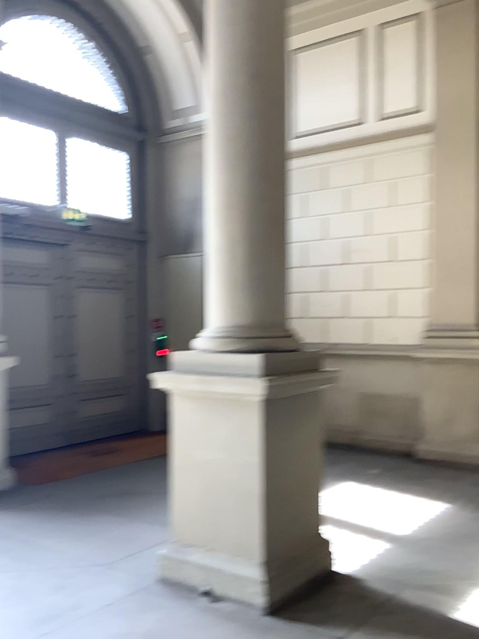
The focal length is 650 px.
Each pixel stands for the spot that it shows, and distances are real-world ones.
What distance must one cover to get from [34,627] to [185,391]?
1.52 meters

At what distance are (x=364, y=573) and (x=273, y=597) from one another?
2.47 feet

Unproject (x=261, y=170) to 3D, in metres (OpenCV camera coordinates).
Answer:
(0.13, -0.90, 3.93)

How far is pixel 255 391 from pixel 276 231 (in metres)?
1.00

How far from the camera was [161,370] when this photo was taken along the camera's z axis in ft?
13.4

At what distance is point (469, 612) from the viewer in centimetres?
356

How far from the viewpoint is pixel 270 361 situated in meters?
3.78

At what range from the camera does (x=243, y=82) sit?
395 cm

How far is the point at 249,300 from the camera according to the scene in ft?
12.9

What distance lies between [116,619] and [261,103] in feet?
10.1

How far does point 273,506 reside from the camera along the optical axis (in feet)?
12.5

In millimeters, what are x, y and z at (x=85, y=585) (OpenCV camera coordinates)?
(-943, 1632, 3960)

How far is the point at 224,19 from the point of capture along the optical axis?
4009mm

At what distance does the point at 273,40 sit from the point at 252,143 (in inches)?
25.6

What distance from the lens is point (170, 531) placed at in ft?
13.6

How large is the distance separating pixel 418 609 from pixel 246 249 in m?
2.30

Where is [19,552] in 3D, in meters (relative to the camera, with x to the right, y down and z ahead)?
(-1.53, 1.62, 4.50)

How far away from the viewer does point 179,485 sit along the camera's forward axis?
4065 mm
